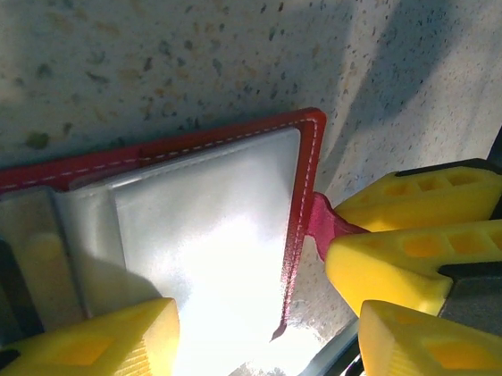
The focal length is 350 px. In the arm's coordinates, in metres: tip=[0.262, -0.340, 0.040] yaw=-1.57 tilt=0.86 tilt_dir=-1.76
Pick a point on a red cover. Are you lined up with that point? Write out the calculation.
Red cover: at (57, 174)
Where the gripper would land if lowered straight down: (220, 281)
Gap right in the image ≈ -0.028 m
Gap up in the image ≈ 0.048 m
Image right, in the arm's axes = (cos(yaw), sin(yaw)) = (cos(-1.57), sin(-1.57)) = (0.001, -1.000)
Image up, in the arm's axes = (-sin(yaw), cos(yaw)) = (1.000, 0.001)
Move = gap right × image right + gap up × image up = -0.028 × (0.001, -1.000) + 0.048 × (1.000, 0.001) = (0.048, 0.028) m
Goal = tip + move = (0.262, -0.340) + (0.048, 0.028) = (0.310, -0.312) m
Distance to move = √(0.048² + 0.028²) = 0.056 m
Lined up (within 0.02 m)? 0.056 ≥ 0.02, so no
